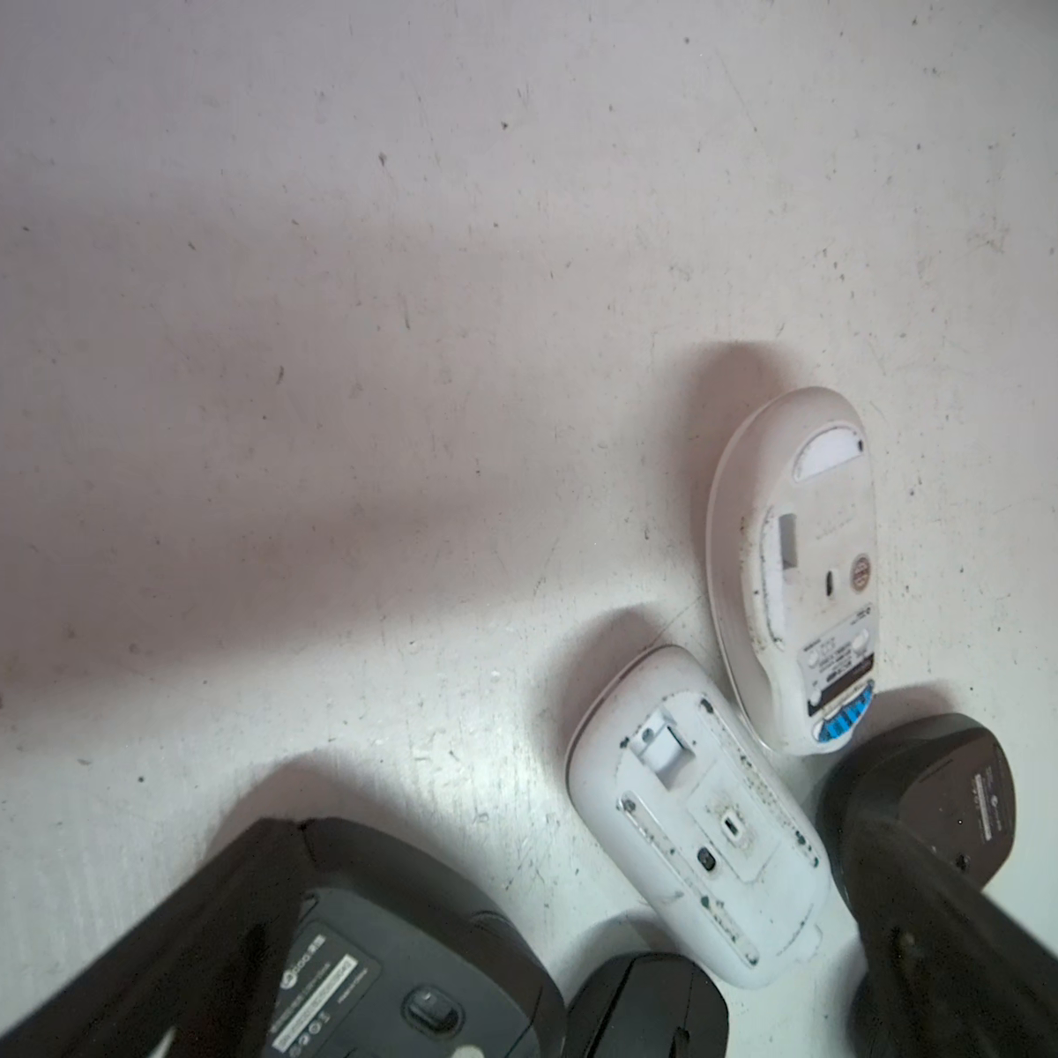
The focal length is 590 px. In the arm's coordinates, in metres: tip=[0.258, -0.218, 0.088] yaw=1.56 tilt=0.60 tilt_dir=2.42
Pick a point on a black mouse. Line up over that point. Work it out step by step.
Black mouse: at (383, 979)
Going straight down, the gripper lands at: (457, 705)
Offset right in the picture ≈ -0.023 m
Offset up in the picture ≈ -0.048 m
Picture right, in the arm's axes = (cos(yaw), sin(yaw)) = (cos(1.56), sin(1.56)) = (0.011, 1.000)
Picture up, in the arm's axes = (-sin(yaw), cos(yaw)) = (-1.000, 0.011)
Move = offset right × picture right + offset up × picture up = -0.023 × (0.011, 1.000) + (-0.048) × (-1.000, 0.011) = (0.048, -0.024) m
Goal = tip + move = (0.258, -0.218) + (0.048, -0.024) = (0.306, -0.242) m
Length of the move = √(0.048² + (-0.024)²) = 0.054 m
Lined up before the move (within 0.02 m)? 0.054 ≥ 0.02, so no
